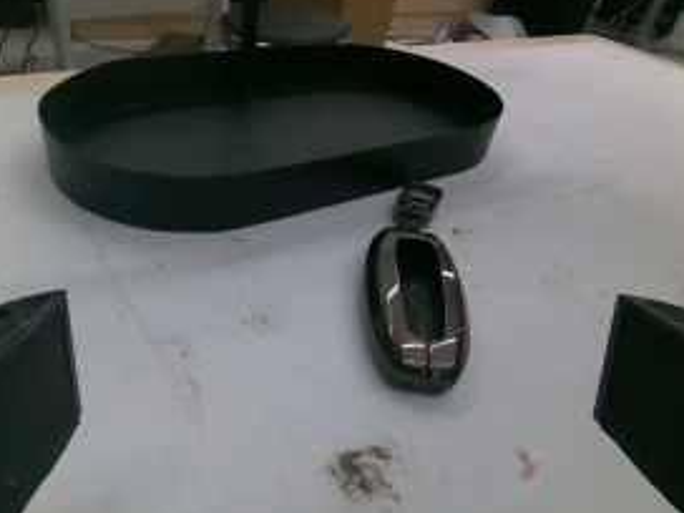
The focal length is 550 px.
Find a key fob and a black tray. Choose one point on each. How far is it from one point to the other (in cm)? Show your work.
Key fob: pixel (416, 305), depth ≈ 21.7 cm
Black tray: pixel (204, 142), depth ≈ 33.4 cm
Difference across the image ≈ 13.9 cm
Depth difference = 33.4 - 21.7 = 11.7 cm
Distance = √(difference across the image² + depth difference²) = √(13.9² + 11.7²) = 18.2 cm
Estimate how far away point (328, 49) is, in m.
0.41
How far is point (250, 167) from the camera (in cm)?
31.7
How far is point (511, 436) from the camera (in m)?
0.19
